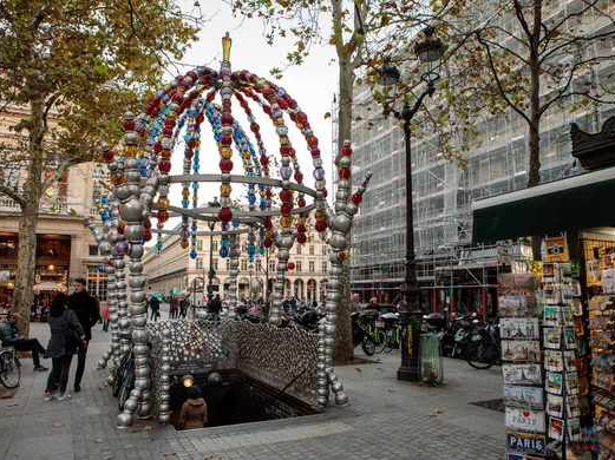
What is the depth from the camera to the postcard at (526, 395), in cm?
419.1
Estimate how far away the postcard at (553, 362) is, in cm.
428.1
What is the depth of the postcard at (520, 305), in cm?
433.2
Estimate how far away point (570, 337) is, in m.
4.359
